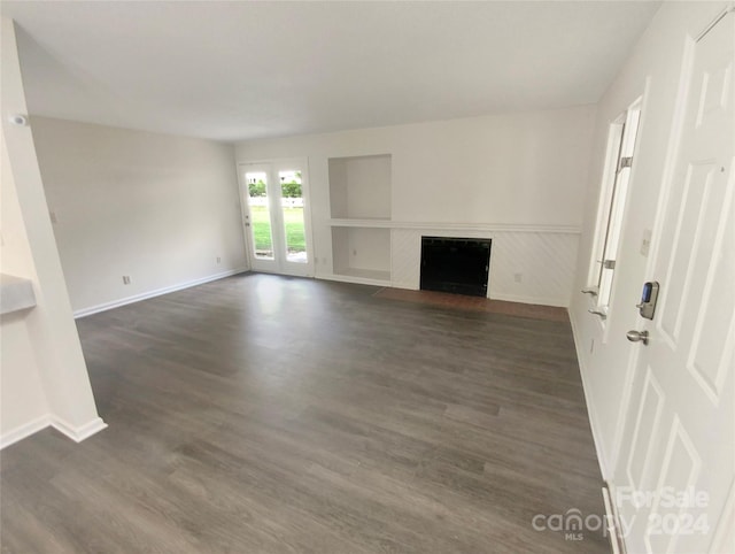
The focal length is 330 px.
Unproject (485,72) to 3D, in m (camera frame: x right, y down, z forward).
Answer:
(0.96, -1.67, 2.66)

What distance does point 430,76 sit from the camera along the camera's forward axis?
271 cm

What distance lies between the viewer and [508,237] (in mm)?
4363

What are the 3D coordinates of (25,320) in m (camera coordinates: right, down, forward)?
(-2.14, 0.27, 2.04)

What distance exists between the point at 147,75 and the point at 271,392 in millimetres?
2674

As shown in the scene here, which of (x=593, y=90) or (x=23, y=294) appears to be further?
(x=593, y=90)

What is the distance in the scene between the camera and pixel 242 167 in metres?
6.15

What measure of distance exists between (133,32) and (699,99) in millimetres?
2760

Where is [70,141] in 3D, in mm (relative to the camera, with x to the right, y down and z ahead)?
(-3589, -1631, 3938)

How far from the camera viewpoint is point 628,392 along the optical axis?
4.95 ft

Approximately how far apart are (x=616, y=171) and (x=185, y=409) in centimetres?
363

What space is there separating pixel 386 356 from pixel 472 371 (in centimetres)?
77

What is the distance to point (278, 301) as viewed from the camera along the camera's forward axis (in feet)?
15.3

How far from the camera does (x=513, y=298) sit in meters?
4.50

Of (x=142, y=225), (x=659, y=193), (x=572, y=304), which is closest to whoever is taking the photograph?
(x=659, y=193)

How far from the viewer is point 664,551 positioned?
100 cm

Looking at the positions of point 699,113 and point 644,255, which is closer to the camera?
point 699,113

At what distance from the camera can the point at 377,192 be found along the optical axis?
569 cm

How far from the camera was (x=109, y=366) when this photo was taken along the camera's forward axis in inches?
115

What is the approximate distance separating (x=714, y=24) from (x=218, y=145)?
627cm

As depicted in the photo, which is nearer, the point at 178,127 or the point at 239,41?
the point at 239,41

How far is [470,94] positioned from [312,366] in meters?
3.04

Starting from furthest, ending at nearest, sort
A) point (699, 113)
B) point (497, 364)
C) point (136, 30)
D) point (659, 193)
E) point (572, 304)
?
1. point (572, 304)
2. point (497, 364)
3. point (136, 30)
4. point (659, 193)
5. point (699, 113)
